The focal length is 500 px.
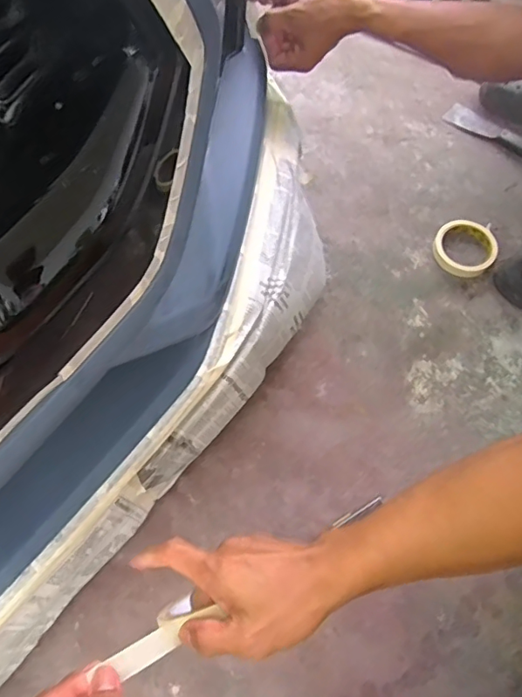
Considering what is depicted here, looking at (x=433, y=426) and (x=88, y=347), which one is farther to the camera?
(x=433, y=426)

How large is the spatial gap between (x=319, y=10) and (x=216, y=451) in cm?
56.8

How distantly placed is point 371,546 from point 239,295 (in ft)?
1.016

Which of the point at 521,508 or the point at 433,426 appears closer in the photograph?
the point at 521,508

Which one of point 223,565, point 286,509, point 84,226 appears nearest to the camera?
point 84,226

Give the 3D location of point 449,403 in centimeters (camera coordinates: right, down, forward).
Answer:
(27.1, 7.8, 71.5)

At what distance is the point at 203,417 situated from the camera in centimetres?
58.4

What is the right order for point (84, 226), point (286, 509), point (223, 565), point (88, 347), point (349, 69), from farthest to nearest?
point (349, 69)
point (286, 509)
point (223, 565)
point (88, 347)
point (84, 226)

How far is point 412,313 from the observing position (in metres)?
0.776

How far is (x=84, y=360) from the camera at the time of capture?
320 mm

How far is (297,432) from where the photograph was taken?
2.300 feet

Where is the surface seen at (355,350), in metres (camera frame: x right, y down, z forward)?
(0.142, 0.003, 0.749)

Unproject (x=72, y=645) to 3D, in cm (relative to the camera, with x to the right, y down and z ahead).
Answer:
(-22.8, 35.9, 60.3)

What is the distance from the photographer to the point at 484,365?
0.740 m

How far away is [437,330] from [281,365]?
0.246m

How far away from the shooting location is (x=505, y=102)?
889mm

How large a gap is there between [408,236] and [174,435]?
526 millimetres

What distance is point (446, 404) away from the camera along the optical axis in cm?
71.5

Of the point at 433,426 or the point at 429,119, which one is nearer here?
the point at 433,426

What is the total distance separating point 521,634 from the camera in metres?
0.596

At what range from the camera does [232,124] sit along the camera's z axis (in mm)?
607

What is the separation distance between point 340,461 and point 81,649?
39.5 centimetres

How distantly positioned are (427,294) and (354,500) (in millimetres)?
343
